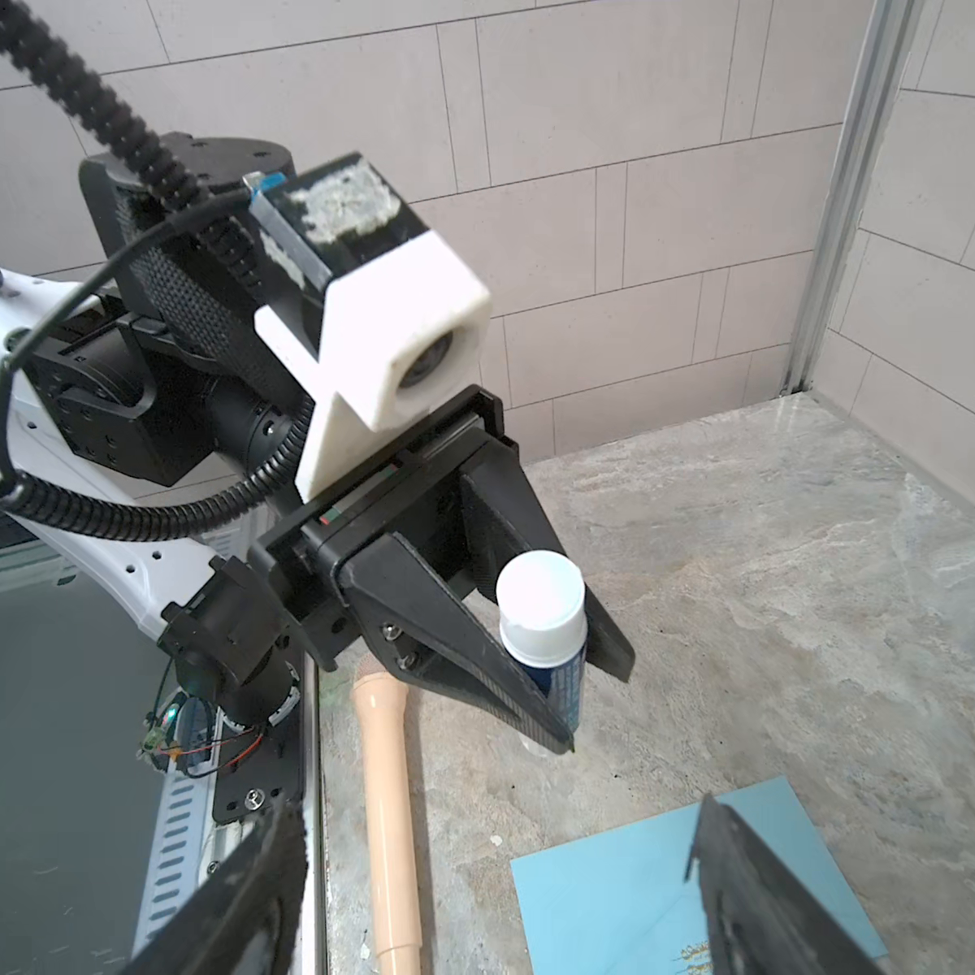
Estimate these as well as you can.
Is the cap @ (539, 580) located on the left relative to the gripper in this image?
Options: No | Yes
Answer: No
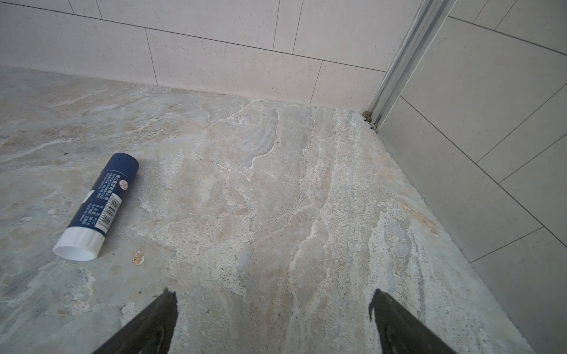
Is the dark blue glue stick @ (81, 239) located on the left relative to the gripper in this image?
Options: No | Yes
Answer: Yes
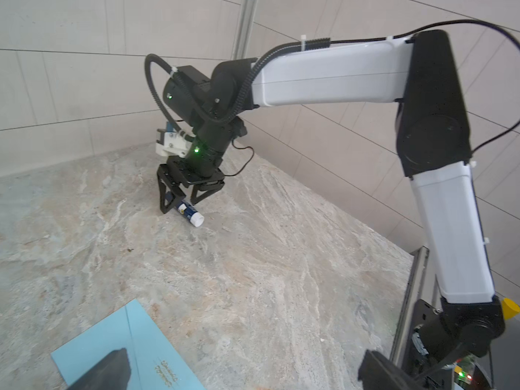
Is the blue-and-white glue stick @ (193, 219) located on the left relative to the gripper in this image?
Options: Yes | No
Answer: Yes
